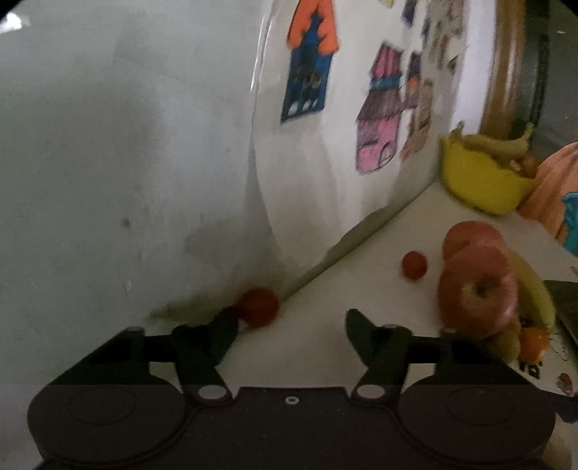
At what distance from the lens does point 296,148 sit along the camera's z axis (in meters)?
0.138

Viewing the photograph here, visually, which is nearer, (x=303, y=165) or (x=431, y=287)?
(x=303, y=165)

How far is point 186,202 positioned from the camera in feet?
0.346

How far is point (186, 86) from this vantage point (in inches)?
3.11

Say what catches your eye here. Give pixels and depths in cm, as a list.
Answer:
- pale wall (108, 145): 6.8 cm
- yellow plastic bowl (477, 181): 37.3 cm
- small red tomato (258, 306): 15.9 cm

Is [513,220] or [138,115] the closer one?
[138,115]

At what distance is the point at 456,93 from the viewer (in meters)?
0.443

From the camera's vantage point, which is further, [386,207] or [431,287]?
[386,207]

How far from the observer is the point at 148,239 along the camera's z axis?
9.8 centimetres

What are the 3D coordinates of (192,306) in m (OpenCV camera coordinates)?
(-0.053, 0.030, 0.135)

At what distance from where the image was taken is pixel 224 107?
9.6 centimetres

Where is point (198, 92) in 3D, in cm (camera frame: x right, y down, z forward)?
(-3.5, -5.8, 8.4)

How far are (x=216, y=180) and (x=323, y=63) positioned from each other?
8.8 cm

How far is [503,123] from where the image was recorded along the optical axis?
0.413 meters

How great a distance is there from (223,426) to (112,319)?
8.2 cm

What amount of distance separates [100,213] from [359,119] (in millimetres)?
169

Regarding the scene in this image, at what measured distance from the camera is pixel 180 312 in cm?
13.0

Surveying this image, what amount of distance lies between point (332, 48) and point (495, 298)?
7.49 inches
